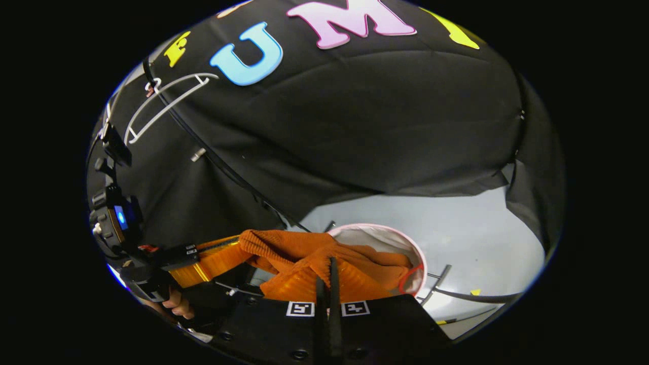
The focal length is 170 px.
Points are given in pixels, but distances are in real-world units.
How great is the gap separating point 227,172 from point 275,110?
0.616m

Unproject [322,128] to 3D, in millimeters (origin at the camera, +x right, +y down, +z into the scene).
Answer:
(-16, -266, 612)

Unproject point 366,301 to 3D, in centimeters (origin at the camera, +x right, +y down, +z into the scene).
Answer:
(2.1, 7.1, 6.5)

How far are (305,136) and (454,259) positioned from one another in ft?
2.998

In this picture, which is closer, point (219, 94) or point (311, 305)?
point (311, 305)

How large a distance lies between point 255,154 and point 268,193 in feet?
1.107

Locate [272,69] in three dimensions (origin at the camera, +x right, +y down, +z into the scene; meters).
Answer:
(-0.193, -0.469, 0.407)

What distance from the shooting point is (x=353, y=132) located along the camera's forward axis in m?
0.597

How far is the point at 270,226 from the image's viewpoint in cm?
121.8

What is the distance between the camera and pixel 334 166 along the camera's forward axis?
786mm

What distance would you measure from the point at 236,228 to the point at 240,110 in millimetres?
885

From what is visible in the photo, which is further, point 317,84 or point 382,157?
point 382,157

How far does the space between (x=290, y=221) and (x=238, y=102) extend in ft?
3.265

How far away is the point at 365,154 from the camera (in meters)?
0.679

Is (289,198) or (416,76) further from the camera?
(289,198)

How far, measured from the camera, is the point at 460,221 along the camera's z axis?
57.8cm

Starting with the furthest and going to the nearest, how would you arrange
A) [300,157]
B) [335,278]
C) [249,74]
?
1. [300,157]
2. [249,74]
3. [335,278]

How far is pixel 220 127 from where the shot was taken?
0.687 meters

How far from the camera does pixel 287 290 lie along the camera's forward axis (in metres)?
0.082

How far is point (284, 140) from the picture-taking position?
704 millimetres

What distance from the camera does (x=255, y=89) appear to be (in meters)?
0.491

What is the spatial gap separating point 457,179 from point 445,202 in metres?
0.150

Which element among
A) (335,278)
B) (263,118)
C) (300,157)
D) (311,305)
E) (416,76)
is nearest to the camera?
(311,305)
